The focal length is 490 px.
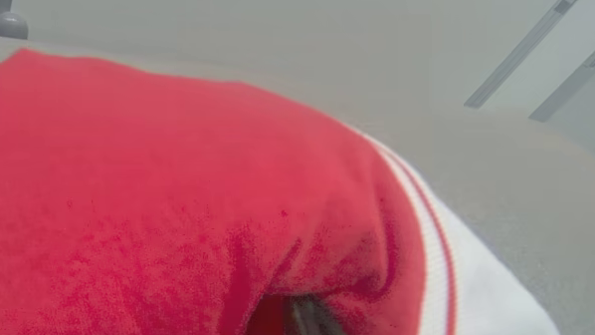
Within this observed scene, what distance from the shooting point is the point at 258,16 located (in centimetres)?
70.7

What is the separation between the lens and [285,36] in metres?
0.759

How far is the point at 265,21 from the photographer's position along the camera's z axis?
0.718m

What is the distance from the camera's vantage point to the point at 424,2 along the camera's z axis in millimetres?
844

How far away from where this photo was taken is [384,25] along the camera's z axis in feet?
2.773

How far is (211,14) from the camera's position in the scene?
0.667m

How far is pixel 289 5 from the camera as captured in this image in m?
0.721
